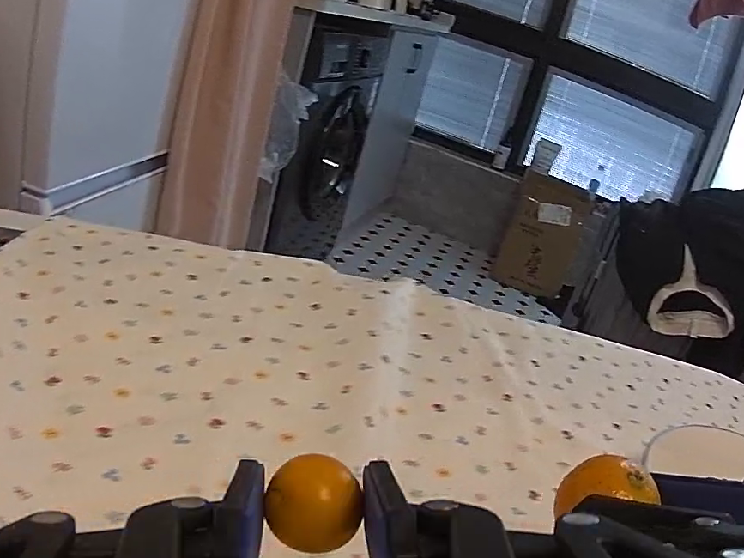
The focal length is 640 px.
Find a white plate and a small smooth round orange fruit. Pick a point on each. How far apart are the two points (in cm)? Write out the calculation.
White plate: pixel (688, 450), depth ≈ 34.3 cm
Small smooth round orange fruit: pixel (311, 493), depth ≈ 13.2 cm
Difference in the image plane ≈ 23.4 cm
Depth difference = 34.3 - 13.2 = 21.1 cm
Straight-line distance = √(difference in the image plane² + depth difference²) = √(23.4² + 21.1²) = 31.5 cm
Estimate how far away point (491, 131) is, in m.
2.710
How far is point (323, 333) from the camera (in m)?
0.418
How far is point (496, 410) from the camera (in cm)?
38.8
